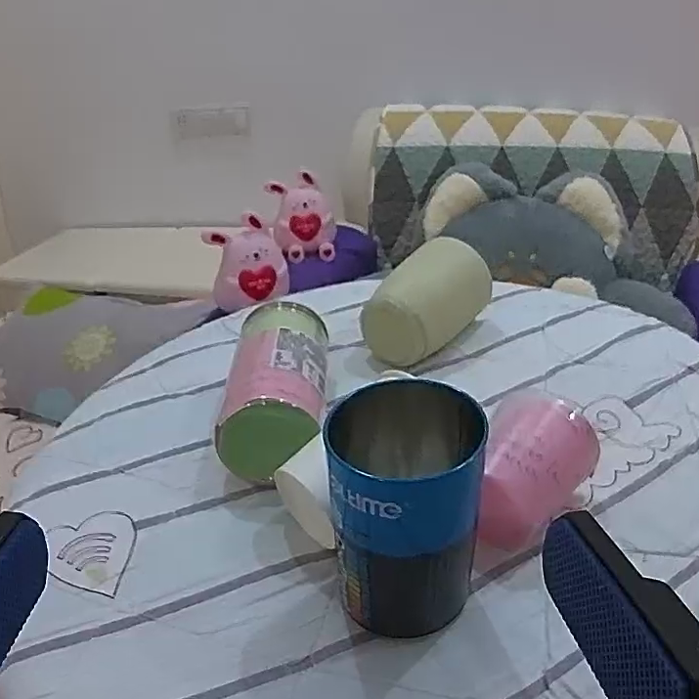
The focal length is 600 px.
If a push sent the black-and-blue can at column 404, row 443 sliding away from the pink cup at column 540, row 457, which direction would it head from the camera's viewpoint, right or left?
Left.
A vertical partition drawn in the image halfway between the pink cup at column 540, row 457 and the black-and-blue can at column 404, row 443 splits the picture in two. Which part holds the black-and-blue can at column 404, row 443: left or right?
Left.
